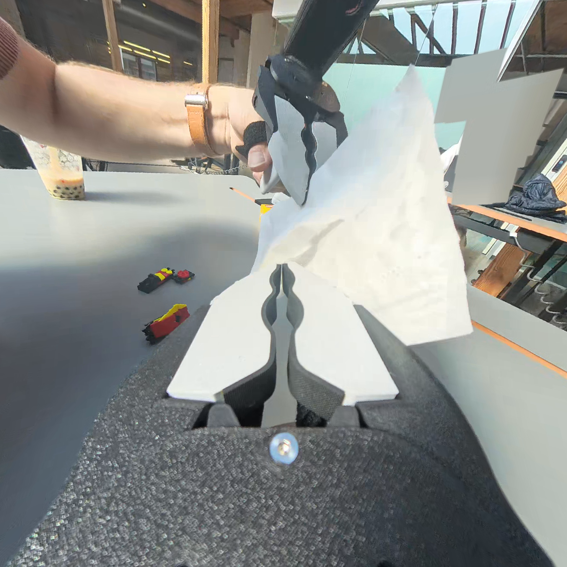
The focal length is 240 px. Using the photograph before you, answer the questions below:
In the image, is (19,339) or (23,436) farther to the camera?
(19,339)

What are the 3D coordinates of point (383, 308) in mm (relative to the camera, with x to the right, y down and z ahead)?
(53, 13, 126)

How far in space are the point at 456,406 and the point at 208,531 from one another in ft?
0.204

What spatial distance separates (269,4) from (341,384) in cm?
706.1

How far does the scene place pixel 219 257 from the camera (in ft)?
1.377

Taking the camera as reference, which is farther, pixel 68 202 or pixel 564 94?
pixel 564 94

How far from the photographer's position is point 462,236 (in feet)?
6.264

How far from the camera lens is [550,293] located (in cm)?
251.3

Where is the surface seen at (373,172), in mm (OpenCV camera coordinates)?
(49, -61, 130)

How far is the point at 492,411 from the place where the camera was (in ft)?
0.870

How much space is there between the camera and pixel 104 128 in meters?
0.278

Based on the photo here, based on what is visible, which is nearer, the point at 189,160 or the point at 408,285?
the point at 408,285

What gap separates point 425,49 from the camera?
3006 mm

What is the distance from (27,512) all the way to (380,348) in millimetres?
225

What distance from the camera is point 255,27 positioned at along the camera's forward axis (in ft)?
15.881

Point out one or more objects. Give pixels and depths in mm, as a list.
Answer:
- plastic cup (61,172): 450 mm
- pencil (242,194): 763 mm

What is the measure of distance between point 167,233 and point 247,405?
1.492 feet

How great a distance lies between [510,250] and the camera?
1918 millimetres
